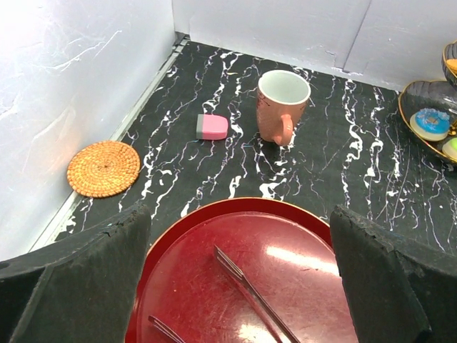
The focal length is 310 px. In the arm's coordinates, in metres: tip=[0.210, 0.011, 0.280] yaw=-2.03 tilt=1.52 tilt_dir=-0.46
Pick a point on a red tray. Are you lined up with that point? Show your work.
Red tray: pixel (269, 235)
Spot straight below the gripper: (218, 325)
Offset right in the picture ≈ 0.066 m
Offset up in the picture ≈ 0.117 m
Picture right, in the arm's axes = (cos(yaw), sin(yaw)) = (cos(-2.03), sin(-2.03)) = (-0.443, -0.896)
Picture up, in the arm's axes = (-sin(yaw), cos(yaw)) = (0.896, -0.443)
Move = offset right × picture right + offset up × picture up = 0.066 × (-0.443, -0.896) + 0.117 × (0.896, -0.443) = (0.076, -0.111) m
New position = tip + move = (0.210, 0.011) + (0.076, -0.111) = (0.286, -0.100) m
Distance to move = √(0.076² + (-0.111)²) = 0.135 m
Lined up (within 0.02 m)? 0.135 ≥ 0.02, so no
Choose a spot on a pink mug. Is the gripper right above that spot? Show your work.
Pink mug: pixel (284, 89)
Spot straight below the gripper: (218, 325)
Offset right in the picture ≈ 0.083 m
Offset up in the picture ≈ 0.323 m
Picture right, in the arm's axes = (cos(yaw), sin(yaw)) = (cos(-2.03), sin(-2.03)) = (-0.443, -0.896)
Picture up, in the arm's axes = (-sin(yaw), cos(yaw)) = (0.896, -0.443)
Move = offset right × picture right + offset up × picture up = 0.083 × (-0.443, -0.896) + 0.323 × (0.896, -0.443) = (0.253, -0.217) m
New position = tip + move = (0.210, 0.011) + (0.253, -0.217) = (0.463, -0.206) m
Distance to move = √(0.253² + (-0.217)²) = 0.333 m
Lined up (within 0.02 m)? 0.333 ≥ 0.02, so no
